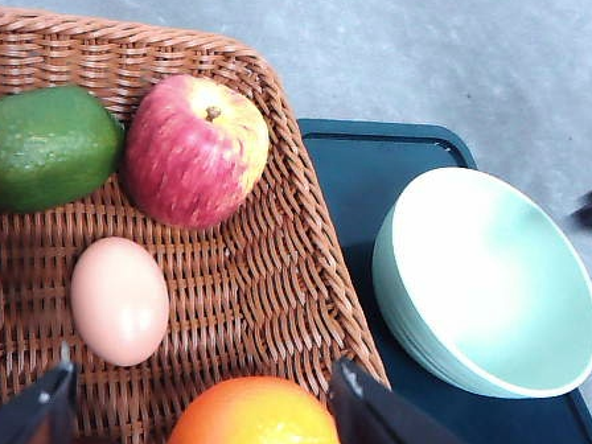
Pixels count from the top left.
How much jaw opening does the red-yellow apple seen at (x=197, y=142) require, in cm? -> 6.7
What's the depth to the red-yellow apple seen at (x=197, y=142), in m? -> 0.275
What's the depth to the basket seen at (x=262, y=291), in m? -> 0.316
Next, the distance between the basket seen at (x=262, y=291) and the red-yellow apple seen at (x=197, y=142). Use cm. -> 9.0
